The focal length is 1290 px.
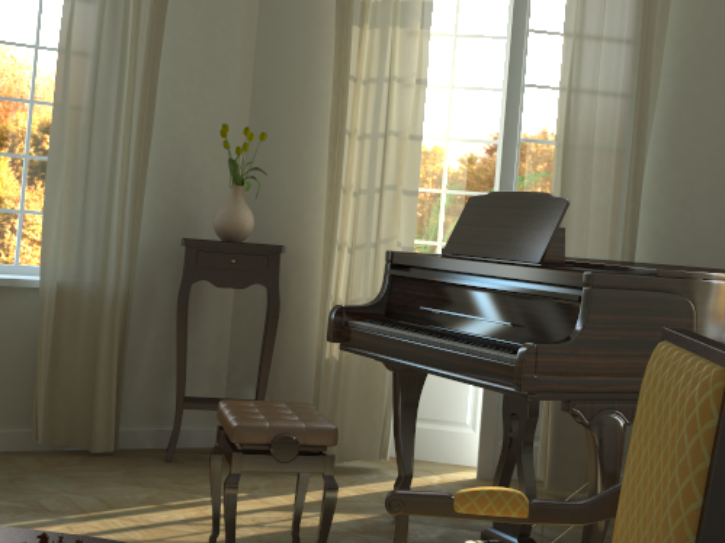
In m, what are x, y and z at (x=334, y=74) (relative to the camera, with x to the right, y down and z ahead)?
(-0.14, -1.03, 6.76)

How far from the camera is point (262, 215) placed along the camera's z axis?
7.10 metres

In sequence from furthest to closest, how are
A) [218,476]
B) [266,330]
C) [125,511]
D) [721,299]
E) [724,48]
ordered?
1. [266,330]
2. [724,48]
3. [125,511]
4. [218,476]
5. [721,299]

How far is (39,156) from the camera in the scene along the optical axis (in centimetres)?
696

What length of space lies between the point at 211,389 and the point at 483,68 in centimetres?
229

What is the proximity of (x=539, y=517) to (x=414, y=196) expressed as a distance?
4.02 m

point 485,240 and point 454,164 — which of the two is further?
point 454,164

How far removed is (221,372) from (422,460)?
1194 millimetres

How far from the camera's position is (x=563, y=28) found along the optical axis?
22.0ft

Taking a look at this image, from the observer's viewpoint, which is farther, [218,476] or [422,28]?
[422,28]

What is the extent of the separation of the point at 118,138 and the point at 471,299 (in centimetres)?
242

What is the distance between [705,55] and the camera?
6.33 meters

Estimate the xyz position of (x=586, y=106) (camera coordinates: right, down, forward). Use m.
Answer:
(1.12, -0.82, 6.33)

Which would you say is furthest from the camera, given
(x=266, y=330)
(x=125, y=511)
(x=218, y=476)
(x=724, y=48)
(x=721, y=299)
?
(x=266, y=330)

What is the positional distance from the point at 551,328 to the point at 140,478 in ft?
8.29

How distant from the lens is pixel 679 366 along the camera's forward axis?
235 cm

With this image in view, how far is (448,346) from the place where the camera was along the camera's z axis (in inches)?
187

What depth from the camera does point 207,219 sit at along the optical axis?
7058mm

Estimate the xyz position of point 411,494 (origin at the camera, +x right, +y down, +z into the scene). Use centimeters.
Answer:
(11, 47, 274)

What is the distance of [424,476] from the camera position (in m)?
6.68

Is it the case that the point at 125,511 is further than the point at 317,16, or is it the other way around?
the point at 317,16

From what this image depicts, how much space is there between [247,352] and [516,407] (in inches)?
93.3

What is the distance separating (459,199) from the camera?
7074 mm
